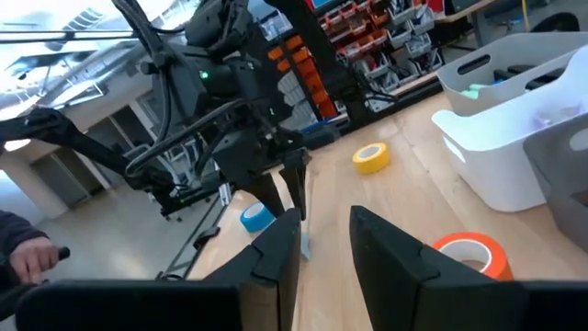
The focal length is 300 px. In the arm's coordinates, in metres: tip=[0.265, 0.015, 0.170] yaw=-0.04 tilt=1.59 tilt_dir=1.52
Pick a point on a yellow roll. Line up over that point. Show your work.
Yellow roll: at (372, 155)
Going straight down, the gripper lands: below the picture
Error right in the picture ≈ 0.061 m
Error up in the picture ≈ 0.377 m
Picture right, in the arm's axes = (cos(yaw), sin(yaw)) = (cos(-0.04), sin(-0.04)) = (0.999, -0.040)
Picture up, in the arm's axes = (-sin(yaw), cos(yaw)) = (0.040, 0.999)
Move = error right × picture right + error up × picture up = 0.061 × (0.999, -0.040) + 0.377 × (0.040, 0.999) = (0.076, 0.374) m
New position = tip + move = (0.265, 0.015) + (0.076, 0.374) = (0.341, 0.389) m
Length of the move = √(0.076² + 0.374²) = 0.382 m
Lined up to begin with (within 0.02 m)? 0.382 ≥ 0.02, so no
